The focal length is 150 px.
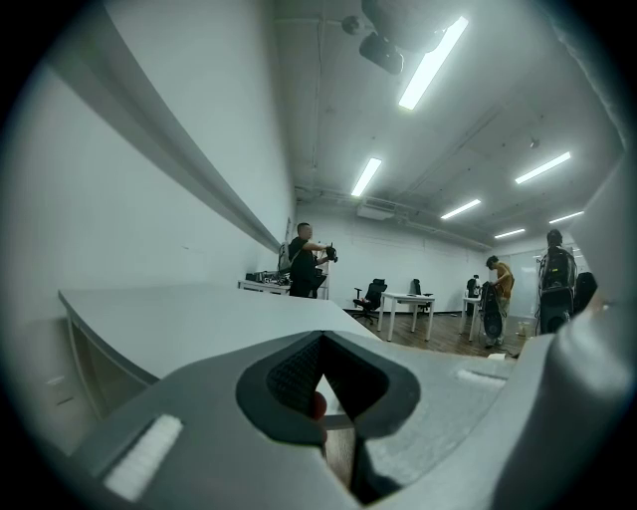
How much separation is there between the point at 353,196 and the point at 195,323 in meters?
4.09

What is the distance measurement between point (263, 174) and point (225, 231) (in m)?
0.78

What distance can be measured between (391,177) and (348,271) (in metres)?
2.55

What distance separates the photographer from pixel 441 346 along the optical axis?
5.569 feet

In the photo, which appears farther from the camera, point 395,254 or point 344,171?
point 395,254

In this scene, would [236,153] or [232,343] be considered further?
[236,153]

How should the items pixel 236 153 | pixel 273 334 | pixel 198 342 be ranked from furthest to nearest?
pixel 236 153 → pixel 273 334 → pixel 198 342

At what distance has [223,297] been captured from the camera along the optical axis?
0.69m

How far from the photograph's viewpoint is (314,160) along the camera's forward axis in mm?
2458

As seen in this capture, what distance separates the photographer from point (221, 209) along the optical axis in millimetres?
1090

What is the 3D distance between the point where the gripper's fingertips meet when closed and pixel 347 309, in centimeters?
402.3

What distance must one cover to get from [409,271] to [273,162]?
4430mm

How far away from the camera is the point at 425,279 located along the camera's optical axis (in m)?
4.14

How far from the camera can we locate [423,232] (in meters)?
4.36

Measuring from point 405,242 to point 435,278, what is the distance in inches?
63.36

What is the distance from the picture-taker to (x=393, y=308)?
2089 mm

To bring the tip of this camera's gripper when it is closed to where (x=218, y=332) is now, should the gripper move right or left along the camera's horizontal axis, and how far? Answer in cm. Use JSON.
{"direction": "left", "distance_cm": 27.4}

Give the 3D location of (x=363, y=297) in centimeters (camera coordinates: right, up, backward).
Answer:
(120.7, -111.9, -392.4)

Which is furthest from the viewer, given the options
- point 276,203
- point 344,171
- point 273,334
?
point 344,171

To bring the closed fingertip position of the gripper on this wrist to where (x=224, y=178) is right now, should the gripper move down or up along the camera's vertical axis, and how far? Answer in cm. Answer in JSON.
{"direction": "up", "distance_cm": 56.9}

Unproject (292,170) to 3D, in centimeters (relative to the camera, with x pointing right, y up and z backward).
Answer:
(-58.8, 184.7, -296.1)

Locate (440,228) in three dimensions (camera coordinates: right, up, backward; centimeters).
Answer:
(403.4, 92.6, -418.5)

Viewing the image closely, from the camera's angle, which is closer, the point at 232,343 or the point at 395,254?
the point at 232,343

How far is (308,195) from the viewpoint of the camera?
381.4 centimetres

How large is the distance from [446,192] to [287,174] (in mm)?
3903

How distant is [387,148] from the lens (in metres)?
2.25

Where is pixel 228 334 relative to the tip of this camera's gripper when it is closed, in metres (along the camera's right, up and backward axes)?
(-0.247, -0.151, -0.224)
